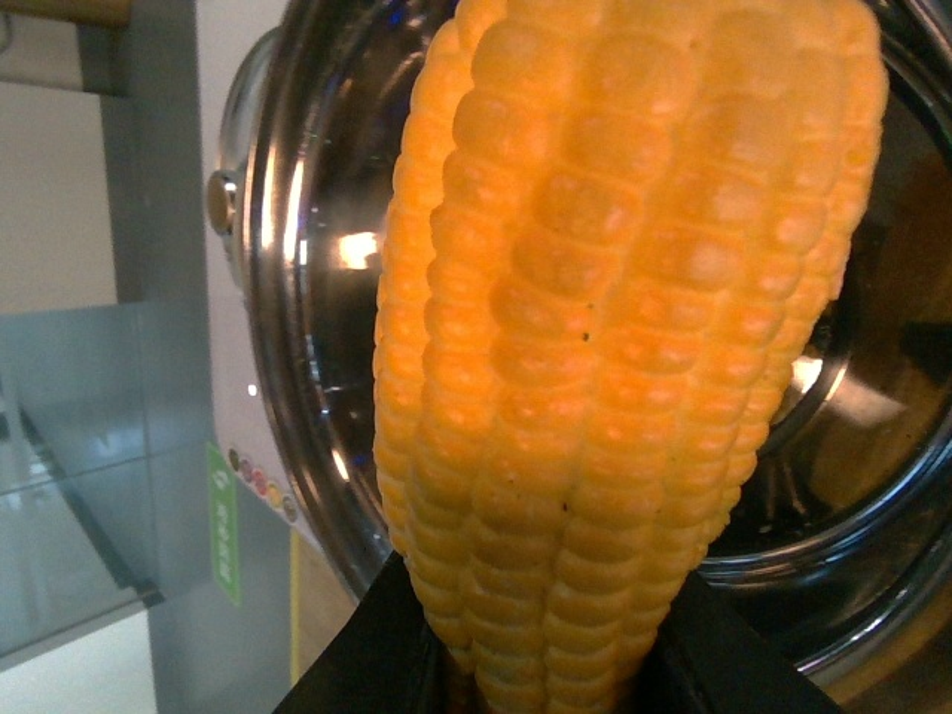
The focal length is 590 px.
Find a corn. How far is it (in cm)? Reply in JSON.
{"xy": [632, 179], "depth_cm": 5.3}
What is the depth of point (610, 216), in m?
0.054
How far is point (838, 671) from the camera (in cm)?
12.0
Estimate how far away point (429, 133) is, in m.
0.060
